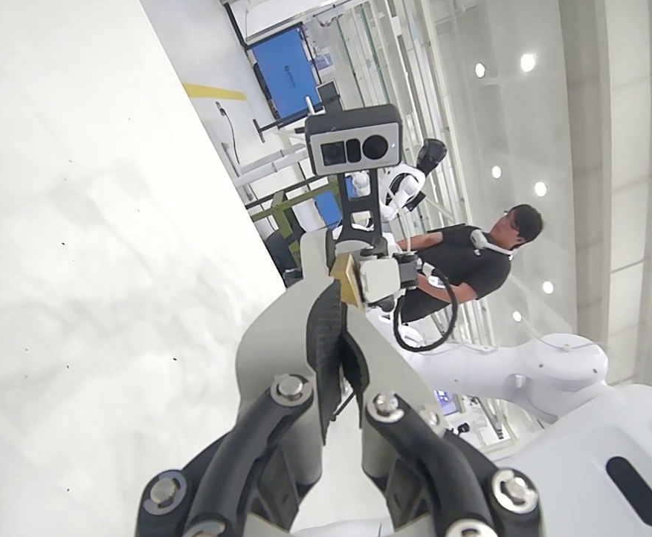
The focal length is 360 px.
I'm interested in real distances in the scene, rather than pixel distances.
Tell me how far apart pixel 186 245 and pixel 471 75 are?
5.795 m

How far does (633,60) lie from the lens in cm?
285.8

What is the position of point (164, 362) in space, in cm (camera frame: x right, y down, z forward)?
(-13.4, 7.7, 29.5)

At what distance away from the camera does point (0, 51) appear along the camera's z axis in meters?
0.255

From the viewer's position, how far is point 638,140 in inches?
122.11

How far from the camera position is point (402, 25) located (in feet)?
16.933

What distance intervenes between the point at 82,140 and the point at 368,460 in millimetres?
343

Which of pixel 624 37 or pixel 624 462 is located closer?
pixel 624 462

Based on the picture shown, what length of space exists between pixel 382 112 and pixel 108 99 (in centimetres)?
28.8

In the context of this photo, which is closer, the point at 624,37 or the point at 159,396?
the point at 159,396

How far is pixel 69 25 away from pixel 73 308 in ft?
0.958

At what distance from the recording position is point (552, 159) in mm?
4145

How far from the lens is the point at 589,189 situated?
3764mm

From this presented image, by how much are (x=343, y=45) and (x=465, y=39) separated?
1.706 metres

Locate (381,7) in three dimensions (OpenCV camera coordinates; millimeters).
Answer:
(760, -3583, 5151)

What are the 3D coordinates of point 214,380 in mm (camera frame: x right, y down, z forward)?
(-112, 112, 353)

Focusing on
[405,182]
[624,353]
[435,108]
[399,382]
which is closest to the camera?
[399,382]

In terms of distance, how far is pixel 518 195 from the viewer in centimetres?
491.0

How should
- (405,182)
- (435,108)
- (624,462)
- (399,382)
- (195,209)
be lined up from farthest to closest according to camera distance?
(435,108) → (405,182) → (195,209) → (624,462) → (399,382)

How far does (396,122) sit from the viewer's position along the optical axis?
245 mm

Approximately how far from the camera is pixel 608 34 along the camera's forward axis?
2.814 metres

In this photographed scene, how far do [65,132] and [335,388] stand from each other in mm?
308

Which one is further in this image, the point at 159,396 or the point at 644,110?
the point at 644,110
